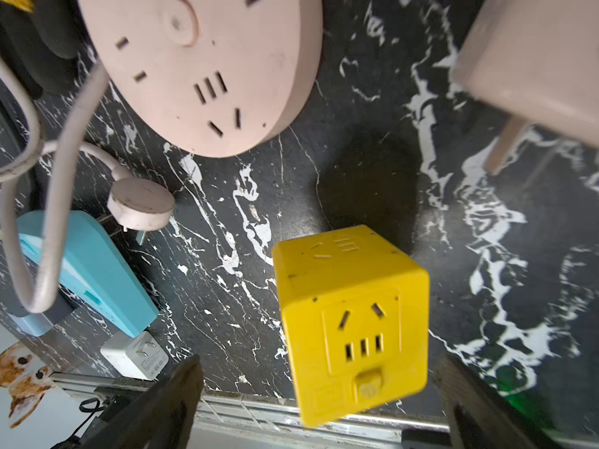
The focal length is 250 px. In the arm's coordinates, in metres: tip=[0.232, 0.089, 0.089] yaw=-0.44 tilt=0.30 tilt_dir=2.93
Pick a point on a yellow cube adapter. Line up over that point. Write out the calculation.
Yellow cube adapter: at (352, 287)
Going straight down, the gripper lands at: (323, 371)
Error right in the picture ~ 0.007 m
Error up in the picture ~ 0.028 m
Picture right, in the arm's axes = (cos(yaw), sin(yaw)) = (cos(-0.44), sin(-0.44)) = (0.905, -0.426)
Picture up, in the arm's axes = (-sin(yaw), cos(yaw)) = (0.426, 0.905)
Move = error right * picture right + error up * picture up = 0.007 * (0.905, -0.426) + 0.028 * (0.426, 0.905) = (0.018, 0.022) m
Target = tip + move = (0.232, 0.089) + (0.018, 0.022) = (0.250, 0.111) m
Distance to move = sqrt(0.018**2 + 0.022**2) = 0.028 m
Lined up before the move (within 0.02 m)? 0.028 >= 0.02, so no
